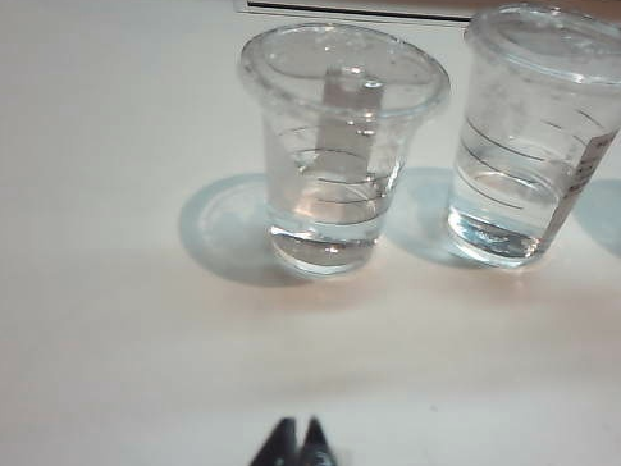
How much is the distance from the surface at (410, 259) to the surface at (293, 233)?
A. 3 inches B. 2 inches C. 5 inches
A
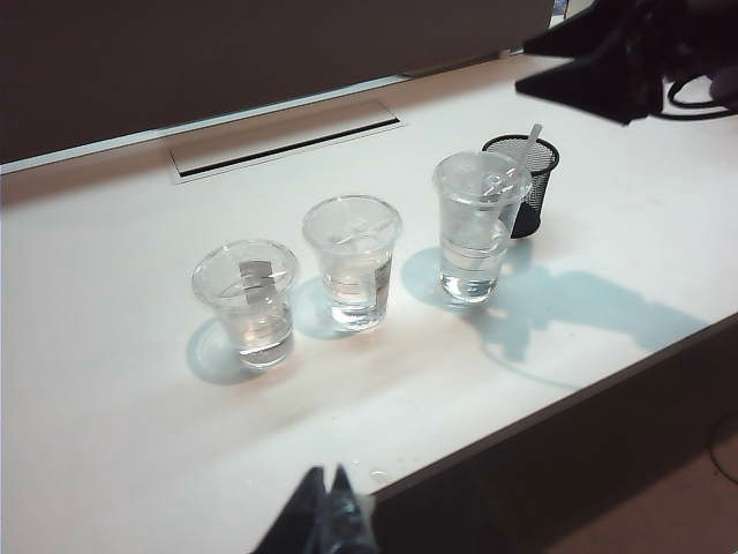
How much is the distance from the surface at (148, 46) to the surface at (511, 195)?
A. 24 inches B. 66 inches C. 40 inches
A
